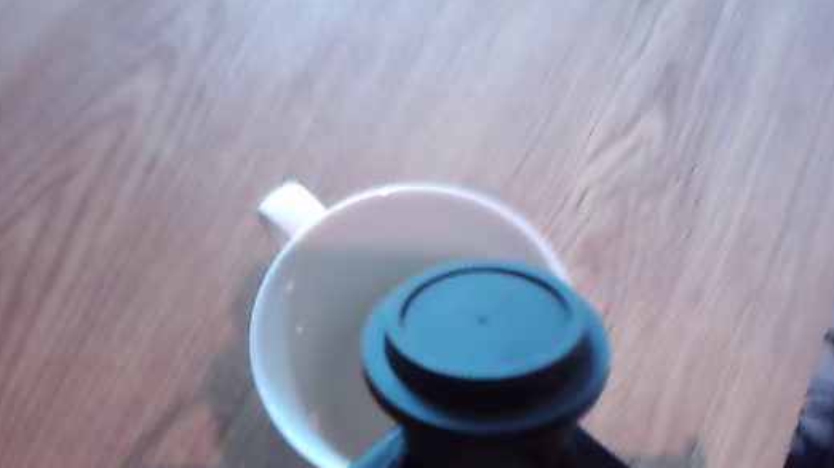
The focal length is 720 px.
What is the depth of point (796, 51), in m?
0.31
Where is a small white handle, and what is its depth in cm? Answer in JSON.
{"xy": [286, 205], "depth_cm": 20.4}
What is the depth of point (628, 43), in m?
0.31
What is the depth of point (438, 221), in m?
0.20
